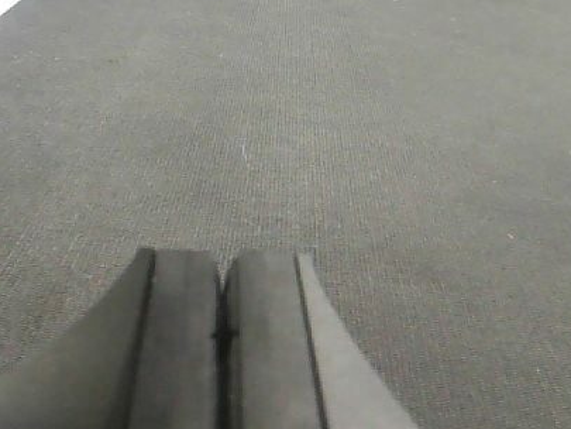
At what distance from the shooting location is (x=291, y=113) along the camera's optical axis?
18.99 inches

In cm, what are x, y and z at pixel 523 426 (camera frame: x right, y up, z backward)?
(8.5, -7.6, -27.3)

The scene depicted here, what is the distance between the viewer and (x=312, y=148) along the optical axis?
0.441 m

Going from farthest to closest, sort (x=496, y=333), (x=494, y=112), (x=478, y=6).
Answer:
1. (x=478, y=6)
2. (x=494, y=112)
3. (x=496, y=333)

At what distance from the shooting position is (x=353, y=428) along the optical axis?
77 millimetres

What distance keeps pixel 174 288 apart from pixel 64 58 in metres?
0.461

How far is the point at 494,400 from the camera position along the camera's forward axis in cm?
28.1

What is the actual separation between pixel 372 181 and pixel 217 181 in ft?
0.302

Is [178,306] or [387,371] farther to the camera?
[387,371]

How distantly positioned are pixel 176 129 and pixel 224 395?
0.367 m

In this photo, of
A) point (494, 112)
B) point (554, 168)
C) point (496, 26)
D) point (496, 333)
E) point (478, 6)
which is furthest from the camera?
point (478, 6)

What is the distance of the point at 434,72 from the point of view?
593 mm

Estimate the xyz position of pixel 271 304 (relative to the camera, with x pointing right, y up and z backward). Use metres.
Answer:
(-0.002, -0.013, -0.101)

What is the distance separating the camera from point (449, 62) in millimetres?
621

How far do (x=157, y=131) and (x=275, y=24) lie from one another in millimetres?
269

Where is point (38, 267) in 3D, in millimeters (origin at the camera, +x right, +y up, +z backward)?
(-109, -24, -301)

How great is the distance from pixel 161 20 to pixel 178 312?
570 mm

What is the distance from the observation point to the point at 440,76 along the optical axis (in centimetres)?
58.5

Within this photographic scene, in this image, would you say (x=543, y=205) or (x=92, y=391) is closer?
(x=92, y=391)

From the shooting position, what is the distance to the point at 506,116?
0.529m

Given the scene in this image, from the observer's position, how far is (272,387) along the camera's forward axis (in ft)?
0.275

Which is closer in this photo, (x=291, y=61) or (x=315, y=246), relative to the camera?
(x=315, y=246)
